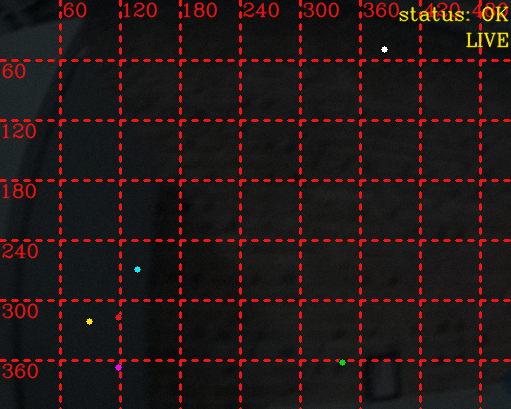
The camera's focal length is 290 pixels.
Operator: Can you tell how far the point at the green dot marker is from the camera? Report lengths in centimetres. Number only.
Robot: 80.7
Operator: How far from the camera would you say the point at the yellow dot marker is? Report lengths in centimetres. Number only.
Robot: 58.0
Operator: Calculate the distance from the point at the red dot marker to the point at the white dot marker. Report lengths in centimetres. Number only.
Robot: 147.1
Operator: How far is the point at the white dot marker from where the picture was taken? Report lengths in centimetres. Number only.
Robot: 124.5
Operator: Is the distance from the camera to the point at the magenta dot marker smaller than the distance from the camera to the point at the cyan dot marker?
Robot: Yes.
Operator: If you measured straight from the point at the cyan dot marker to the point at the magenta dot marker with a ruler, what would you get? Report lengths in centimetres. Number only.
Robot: 27.3
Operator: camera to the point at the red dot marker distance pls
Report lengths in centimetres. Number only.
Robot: 70.0
